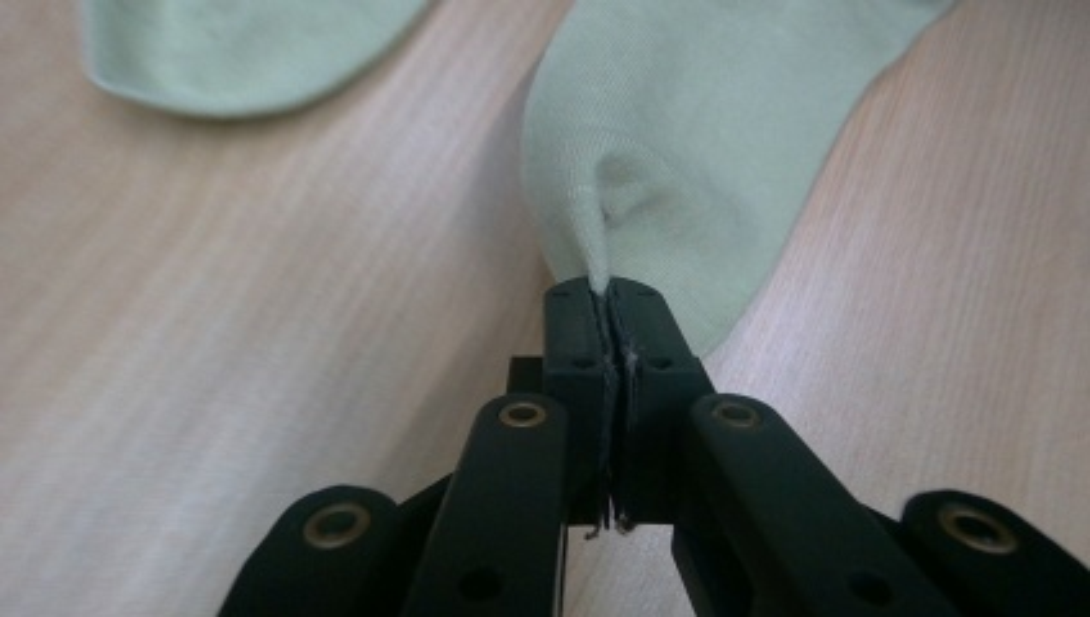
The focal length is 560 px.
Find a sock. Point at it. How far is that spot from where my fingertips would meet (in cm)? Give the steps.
Where the fingertips would meet: at (592, 346), depth: about 11.4 cm
Sock: at (217, 57), depth: about 15.3 cm
Forward = object depth - fingertip depth = 15.3 - 11.4 = 3.9 cm
Right of the fingertips: about -10.0 cm
Down from the fingertips: about -7.7 cm
Distance = sqrt(forward^2 + right^2 + down^2) = sqrt(3.9^2 + (-10.0)^2 + (-7.7)^2) = 13.2 cm
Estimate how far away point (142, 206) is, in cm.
13.9
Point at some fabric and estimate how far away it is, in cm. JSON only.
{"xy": [695, 93], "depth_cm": 15.0}
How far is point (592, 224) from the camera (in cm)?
11.6
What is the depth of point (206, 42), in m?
0.154
